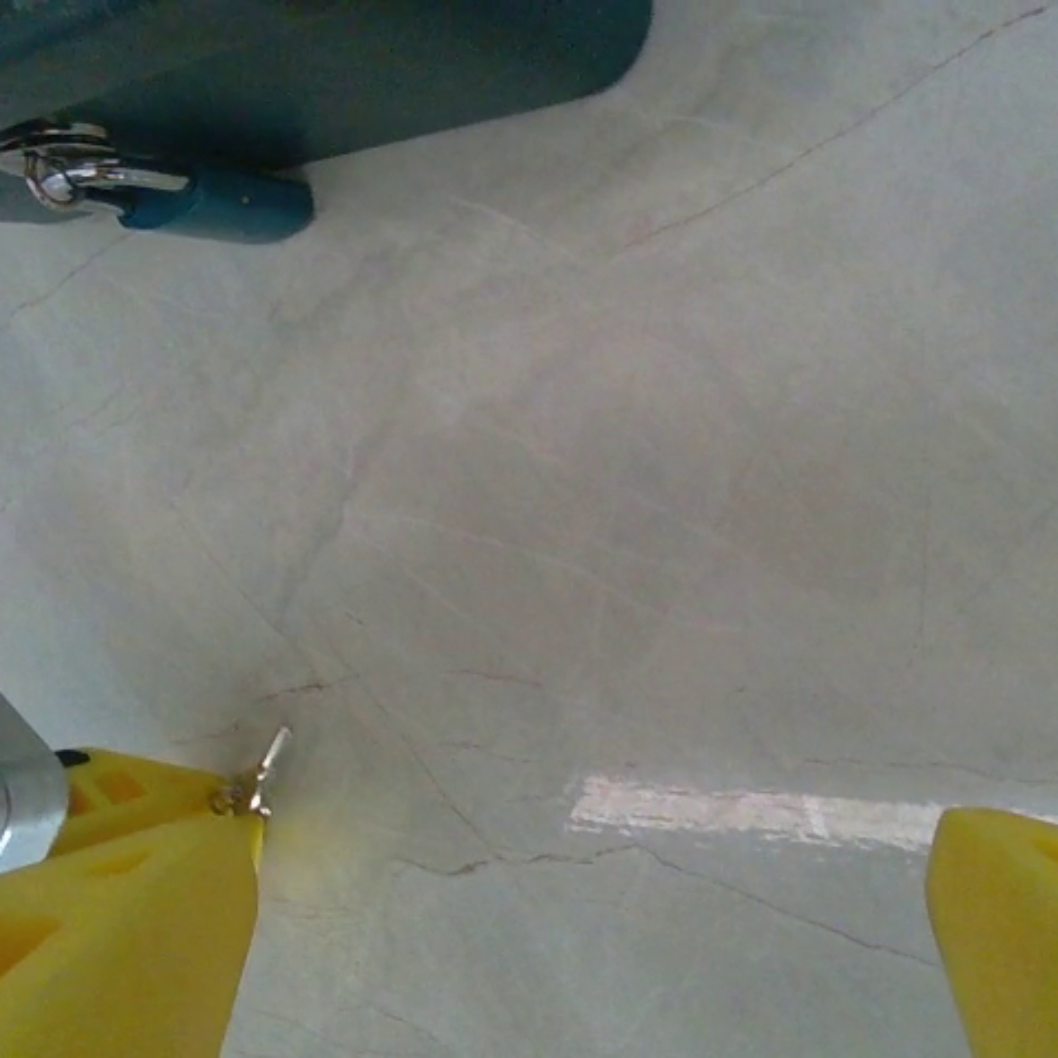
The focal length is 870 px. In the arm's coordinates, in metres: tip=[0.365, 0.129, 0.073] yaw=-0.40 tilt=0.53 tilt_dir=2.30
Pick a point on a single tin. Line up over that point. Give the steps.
Single tin: at (320, 56)
Spot straight below the gripper: (757, 660)
Gap right in the picture ≈ -0.040 m
Gap up in the picture ≈ 0.086 m
Picture right, in the arm's axes = (cos(yaw), sin(yaw)) = (cos(-0.40), sin(-0.40)) = (0.921, -0.389)
Picture up, in the arm's axes = (-sin(yaw), cos(yaw)) = (0.389, 0.921)
Move = gap right * picture right + gap up * picture up = -0.040 * (0.921, -0.389) + 0.086 * (0.389, 0.921) = (-0.003, 0.095) m
Target = tip + move = (0.365, 0.129) + (-0.003, 0.095) = (0.362, 0.224) m
Length of the move = sqrt((-0.003)^2 + 0.095^2) = 0.095 m
Lined up before moving (within 0.02 m)? 0.095 >= 0.02, so no
